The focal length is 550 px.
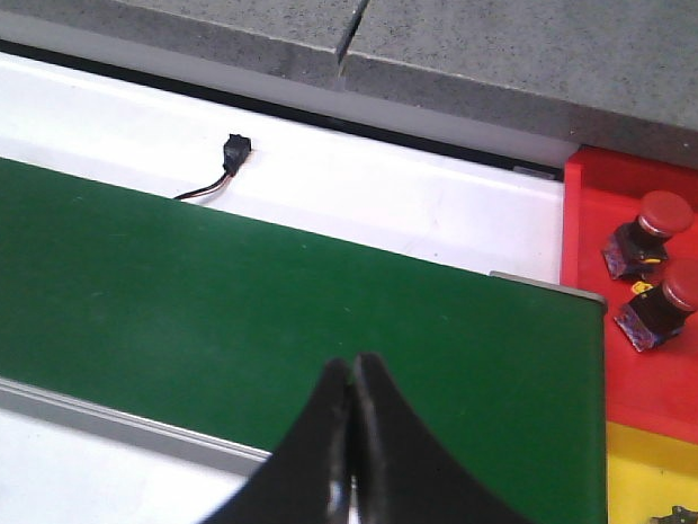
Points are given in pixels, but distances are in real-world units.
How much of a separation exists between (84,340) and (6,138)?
0.951 feet

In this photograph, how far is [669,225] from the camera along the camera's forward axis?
387mm

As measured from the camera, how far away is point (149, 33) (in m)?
0.495

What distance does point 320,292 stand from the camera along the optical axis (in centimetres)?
35.1

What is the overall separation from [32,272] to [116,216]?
0.200 feet

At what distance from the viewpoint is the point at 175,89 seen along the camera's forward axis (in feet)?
1.829

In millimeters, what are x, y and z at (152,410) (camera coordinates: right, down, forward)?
(-108, 81, 308)

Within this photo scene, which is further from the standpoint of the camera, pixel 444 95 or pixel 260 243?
pixel 444 95

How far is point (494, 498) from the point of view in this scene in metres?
0.067

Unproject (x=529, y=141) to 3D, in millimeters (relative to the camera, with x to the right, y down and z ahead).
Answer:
(160, -106, 485)

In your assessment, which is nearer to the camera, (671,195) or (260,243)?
(260,243)

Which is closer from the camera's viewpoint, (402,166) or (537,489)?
(537,489)

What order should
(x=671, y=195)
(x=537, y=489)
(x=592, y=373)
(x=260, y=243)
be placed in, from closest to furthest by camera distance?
(x=537, y=489)
(x=592, y=373)
(x=260, y=243)
(x=671, y=195)

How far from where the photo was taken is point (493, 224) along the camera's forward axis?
0.476m

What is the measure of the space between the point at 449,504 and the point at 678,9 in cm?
59.7

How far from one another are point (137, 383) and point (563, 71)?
39.4 centimetres

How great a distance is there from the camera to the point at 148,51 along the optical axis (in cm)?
52.7

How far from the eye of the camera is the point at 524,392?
32.0cm

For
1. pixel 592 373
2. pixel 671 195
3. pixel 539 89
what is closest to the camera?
pixel 592 373

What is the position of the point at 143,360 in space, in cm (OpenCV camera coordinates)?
(-11.8, 5.6, 32.2)

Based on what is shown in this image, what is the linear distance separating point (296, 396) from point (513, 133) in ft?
1.006

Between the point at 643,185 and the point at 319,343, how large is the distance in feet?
1.091

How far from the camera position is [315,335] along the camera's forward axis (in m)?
0.335
